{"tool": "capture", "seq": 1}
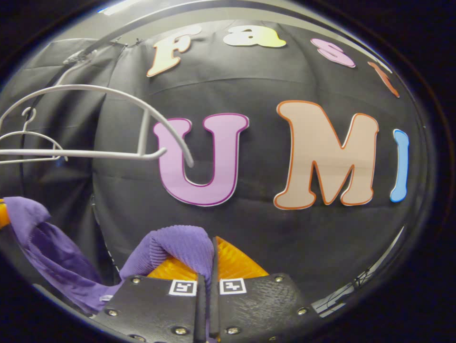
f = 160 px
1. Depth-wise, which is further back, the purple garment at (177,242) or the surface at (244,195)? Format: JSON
{"estimate": "surface at (244,195)"}
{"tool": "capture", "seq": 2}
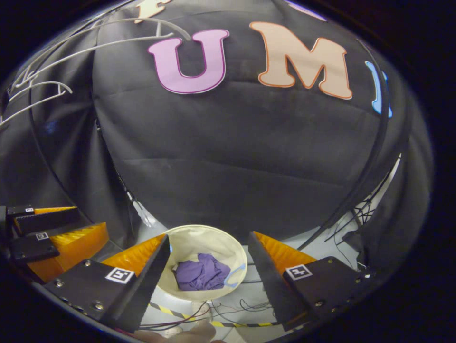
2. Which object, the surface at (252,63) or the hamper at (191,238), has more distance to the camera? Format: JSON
{"estimate": "hamper at (191,238)"}
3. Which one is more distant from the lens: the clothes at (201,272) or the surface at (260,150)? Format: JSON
{"estimate": "clothes at (201,272)"}
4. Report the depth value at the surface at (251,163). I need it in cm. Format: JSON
{"estimate_cm": 56.6}
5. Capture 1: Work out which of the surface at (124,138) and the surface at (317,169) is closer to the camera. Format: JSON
{"estimate": "surface at (317,169)"}
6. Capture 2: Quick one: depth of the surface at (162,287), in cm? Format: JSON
{"estimate_cm": 39.0}
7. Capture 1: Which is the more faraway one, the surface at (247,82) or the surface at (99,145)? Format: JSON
{"estimate": "surface at (99,145)"}
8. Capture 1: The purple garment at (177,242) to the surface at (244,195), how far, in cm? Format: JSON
{"estimate_cm": 31.4}
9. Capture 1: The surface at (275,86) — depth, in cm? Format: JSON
{"estimate_cm": 35.3}
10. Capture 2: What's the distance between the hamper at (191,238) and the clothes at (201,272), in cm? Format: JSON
{"estimate_cm": 26.3}
